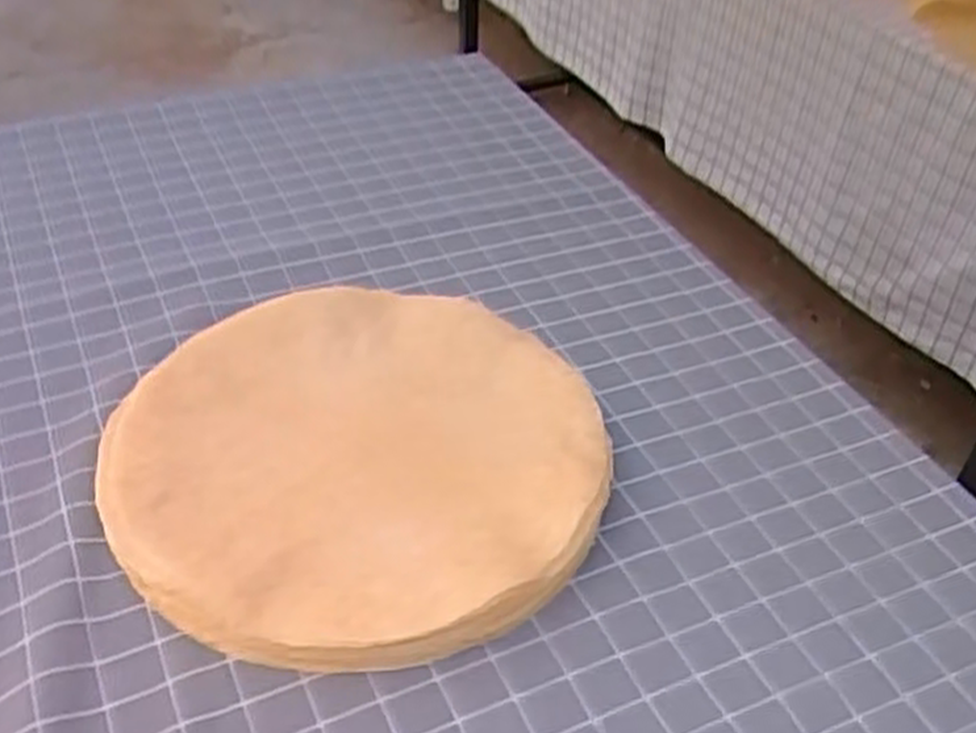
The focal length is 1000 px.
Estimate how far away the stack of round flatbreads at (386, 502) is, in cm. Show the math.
Opposite edges: (93, 473), (614, 473)
Real size ≈ 40.0 cm
Size in pixels = 614 − 93 = 521 px
Distance from the camera = focal length × real size ÷ size in pixels = 1000 × 40.0 ÷ 521 = 76.8 cm
